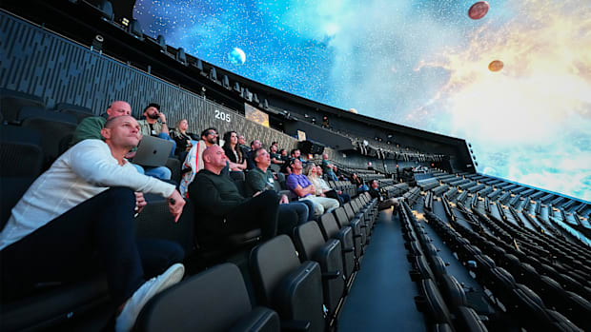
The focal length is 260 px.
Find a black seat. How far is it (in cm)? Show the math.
Pixel: (324, 259)
Edge pixels: (306, 223), (339, 300)
Apparent size = √((339 - 306)² + (300 - 223)²) = 84 px
True size ≈ 65.3 cm
Depth = focal length · true size / apparent size = 260 · 65.3 / 84 = 202.1 cm
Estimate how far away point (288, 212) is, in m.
2.910
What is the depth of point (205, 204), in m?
2.363
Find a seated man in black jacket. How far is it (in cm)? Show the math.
Pixel: (228, 204)
Edge pixels: (195, 176), (270, 238)
Apparent size = √((270 - 195)² + (238 - 176)²) = 97 px
True size ≈ 89.6 cm
Depth = focal length · true size / apparent size = 260 · 89.6 / 97 = 240.2 cm
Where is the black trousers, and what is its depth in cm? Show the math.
Pixel: (255, 215)
Edge pixels: (224, 227), (278, 205)
Apparent size = √((278 - 224)² + (227 - 205)²) = 58 px
True size ≈ 52.6 cm
Depth = focal length · true size / apparent size = 260 · 52.6 / 58 = 235.8 cm
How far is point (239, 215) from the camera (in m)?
2.323
